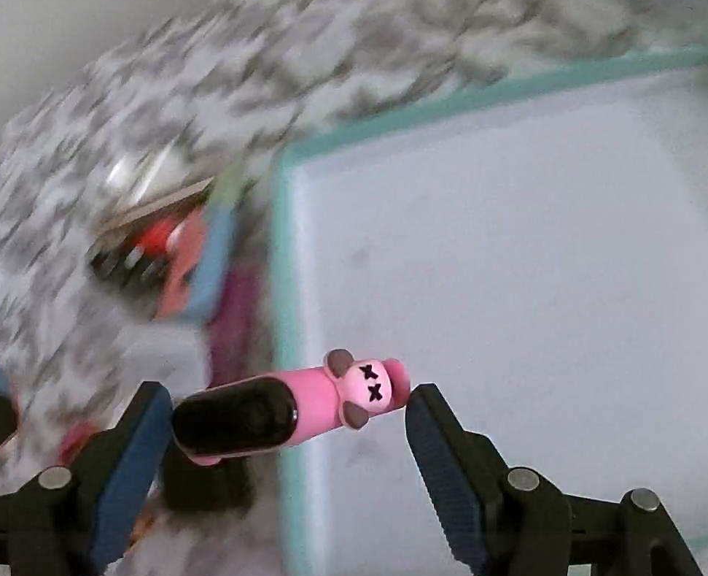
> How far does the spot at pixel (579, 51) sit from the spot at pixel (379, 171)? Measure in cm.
I get 16.6 centimeters.
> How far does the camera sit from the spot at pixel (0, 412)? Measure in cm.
That's 13.1 centimeters.
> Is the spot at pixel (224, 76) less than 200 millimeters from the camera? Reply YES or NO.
NO.
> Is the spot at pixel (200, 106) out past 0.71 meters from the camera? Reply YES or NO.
NO.
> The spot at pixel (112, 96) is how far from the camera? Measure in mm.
About 397 millimeters.
